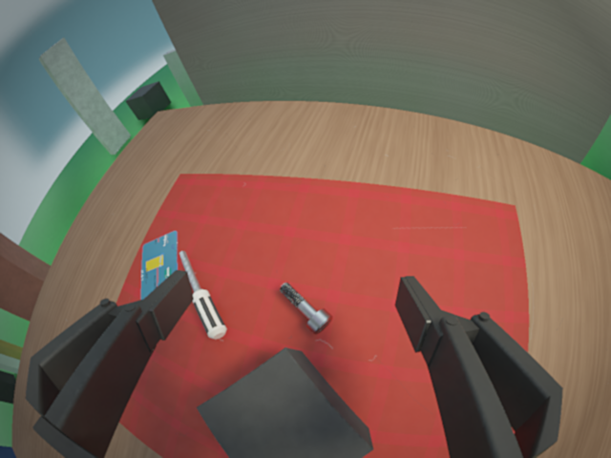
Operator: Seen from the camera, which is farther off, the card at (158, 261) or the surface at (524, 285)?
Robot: Farther: the card at (158, 261)
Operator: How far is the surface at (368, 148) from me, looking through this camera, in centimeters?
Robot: It's about 26.8 centimeters away.
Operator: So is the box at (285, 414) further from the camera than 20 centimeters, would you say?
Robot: No
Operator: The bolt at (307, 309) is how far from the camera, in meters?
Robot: About 0.174 meters from the camera.
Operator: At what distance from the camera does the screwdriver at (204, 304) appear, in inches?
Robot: Approximately 7.4 inches.
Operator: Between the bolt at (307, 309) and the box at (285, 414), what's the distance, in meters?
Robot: Roughly 0.079 meters.
